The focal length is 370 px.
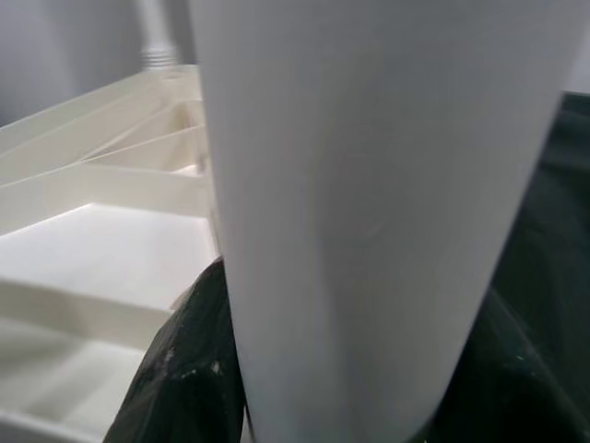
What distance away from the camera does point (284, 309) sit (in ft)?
0.178

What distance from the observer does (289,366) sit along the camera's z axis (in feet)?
0.188

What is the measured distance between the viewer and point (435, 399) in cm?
6.0

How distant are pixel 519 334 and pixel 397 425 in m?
0.024

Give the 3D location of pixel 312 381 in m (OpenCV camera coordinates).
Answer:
(0.003, 0.025, 0.057)

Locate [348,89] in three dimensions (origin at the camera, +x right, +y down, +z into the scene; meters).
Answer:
(0.007, -0.016, 0.047)

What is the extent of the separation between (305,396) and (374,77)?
0.157 ft

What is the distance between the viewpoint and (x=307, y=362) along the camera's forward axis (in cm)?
5.6

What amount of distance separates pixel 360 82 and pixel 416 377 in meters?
0.043

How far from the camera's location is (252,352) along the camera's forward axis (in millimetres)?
60

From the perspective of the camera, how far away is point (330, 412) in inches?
2.30

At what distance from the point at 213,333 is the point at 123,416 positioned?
1.8 cm

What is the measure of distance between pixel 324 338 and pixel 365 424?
1.7 cm

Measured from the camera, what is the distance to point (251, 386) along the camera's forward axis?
64 millimetres

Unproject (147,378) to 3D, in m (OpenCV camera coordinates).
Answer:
(-0.023, 0.025, 0.058)

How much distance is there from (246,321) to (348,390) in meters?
0.019

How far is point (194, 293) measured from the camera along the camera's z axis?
6.9cm

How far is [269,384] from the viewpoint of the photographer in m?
0.061
